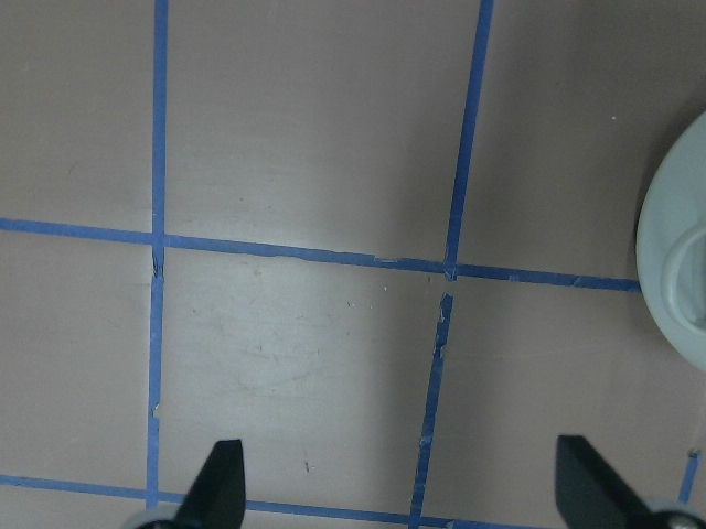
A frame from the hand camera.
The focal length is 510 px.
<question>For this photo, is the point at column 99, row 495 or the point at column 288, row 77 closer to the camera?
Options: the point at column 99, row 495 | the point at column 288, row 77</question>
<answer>the point at column 288, row 77</answer>
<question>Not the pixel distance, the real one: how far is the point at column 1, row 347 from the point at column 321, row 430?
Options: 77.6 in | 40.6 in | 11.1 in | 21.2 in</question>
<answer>11.1 in</answer>
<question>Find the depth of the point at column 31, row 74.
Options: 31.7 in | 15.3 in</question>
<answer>15.3 in</answer>
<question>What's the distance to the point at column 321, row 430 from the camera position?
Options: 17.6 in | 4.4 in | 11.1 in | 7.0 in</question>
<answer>17.6 in</answer>
